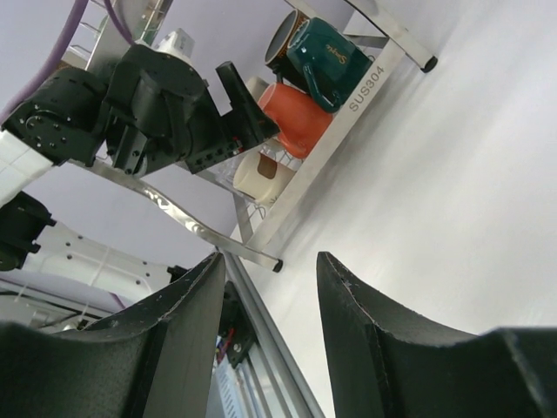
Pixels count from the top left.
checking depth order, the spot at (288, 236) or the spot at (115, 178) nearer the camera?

The spot at (115, 178).

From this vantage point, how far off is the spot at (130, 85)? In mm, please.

297 millimeters.

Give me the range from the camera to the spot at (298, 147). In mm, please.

507 millimeters.

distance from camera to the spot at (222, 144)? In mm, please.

387 millimeters.

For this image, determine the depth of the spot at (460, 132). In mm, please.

367 millimeters.

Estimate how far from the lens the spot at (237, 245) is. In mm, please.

530 millimeters.

